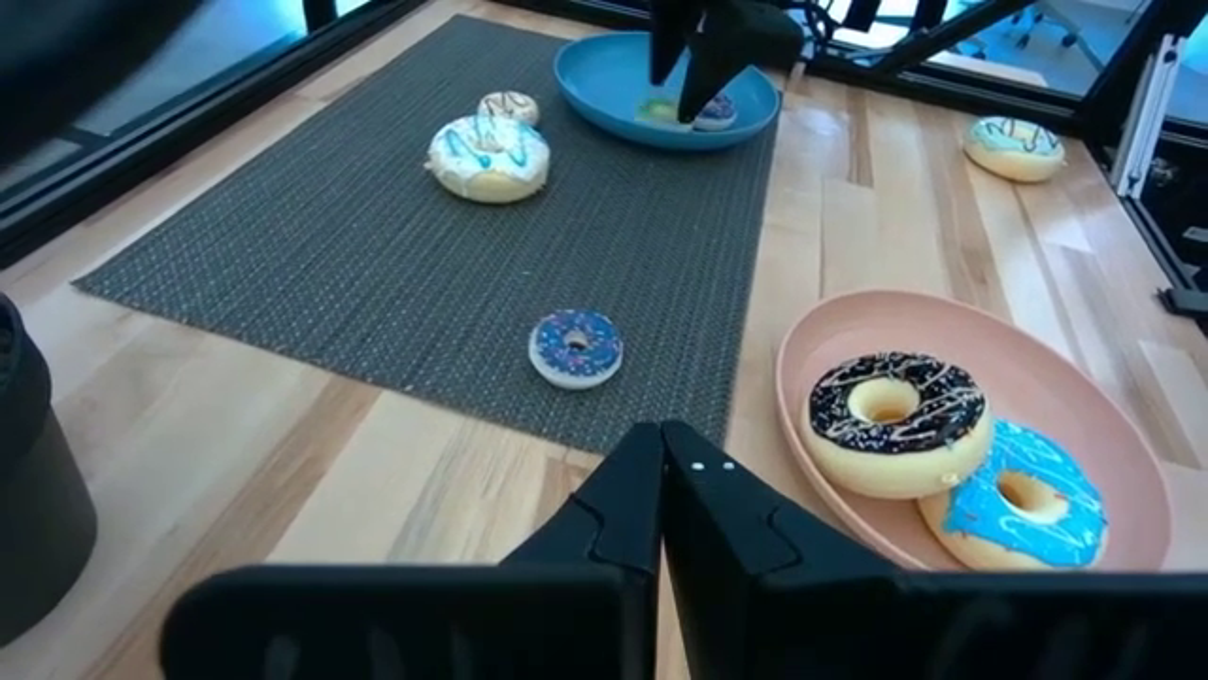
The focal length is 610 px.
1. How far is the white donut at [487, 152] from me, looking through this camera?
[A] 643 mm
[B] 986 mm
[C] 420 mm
C
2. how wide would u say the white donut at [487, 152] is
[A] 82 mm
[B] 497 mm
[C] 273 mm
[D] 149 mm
A
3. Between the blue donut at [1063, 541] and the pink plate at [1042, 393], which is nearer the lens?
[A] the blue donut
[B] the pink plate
A
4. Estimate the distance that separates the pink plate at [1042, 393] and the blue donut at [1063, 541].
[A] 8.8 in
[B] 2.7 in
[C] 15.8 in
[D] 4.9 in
D
